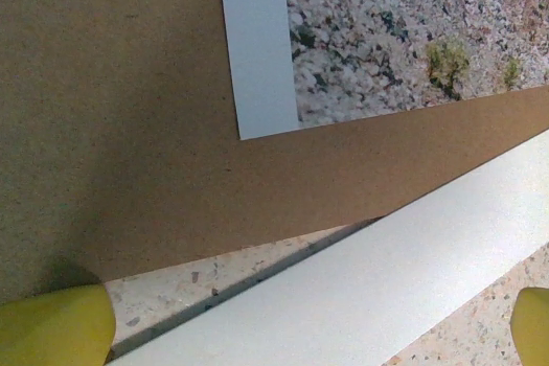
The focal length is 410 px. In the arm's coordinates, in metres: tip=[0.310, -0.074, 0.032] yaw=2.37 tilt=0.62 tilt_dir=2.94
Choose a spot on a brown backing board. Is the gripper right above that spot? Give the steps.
Brown backing board: at (106, 86)
Going straight down, the gripper lands at: (270, 275)
Offset right in the picture ≈ -0.037 m
Offset up in the picture ≈ 0.050 m
Picture right, in the arm's axes = (cos(yaw), sin(yaw)) = (cos(2.37), sin(2.37)) = (-0.717, 0.697)
Picture up, in the arm's axes = (-sin(yaw), cos(yaw)) = (-0.697, -0.717)
Move = offset right × picture right + offset up × picture up = -0.037 × (-0.717, 0.697) + 0.050 × (-0.697, -0.717) = (-0.008, -0.062) m
Target = tip + move = (0.310, -0.074) + (-0.008, -0.062) = (0.302, -0.136) m
Length of the move = √((-0.008)² + (-0.062)²) = 0.063 m
Lined up (within 0.02 m)? 0.063 ≥ 0.02, so no
